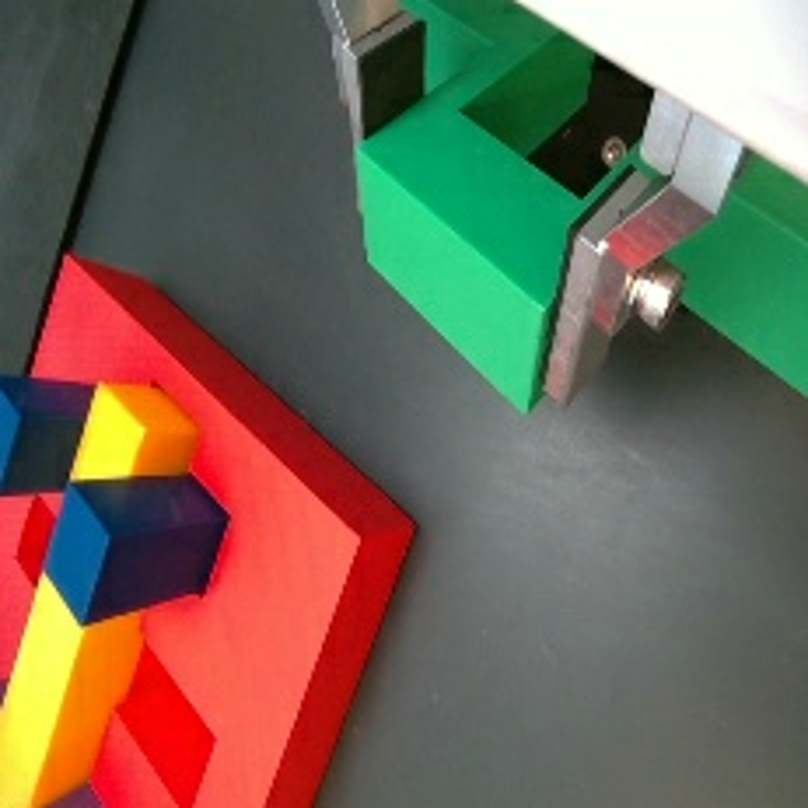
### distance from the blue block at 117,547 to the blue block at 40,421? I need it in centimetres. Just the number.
7.1

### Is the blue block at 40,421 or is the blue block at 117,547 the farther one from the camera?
blue block at 40,421

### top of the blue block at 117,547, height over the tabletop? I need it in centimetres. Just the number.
10.9

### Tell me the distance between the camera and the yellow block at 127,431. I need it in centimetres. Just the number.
24.0

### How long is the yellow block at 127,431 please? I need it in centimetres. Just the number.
5.0

